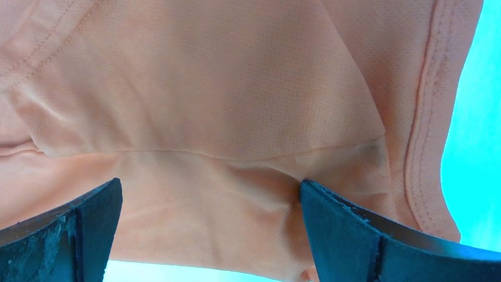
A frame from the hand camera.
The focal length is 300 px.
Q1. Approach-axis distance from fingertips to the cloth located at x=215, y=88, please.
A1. 2.3cm.

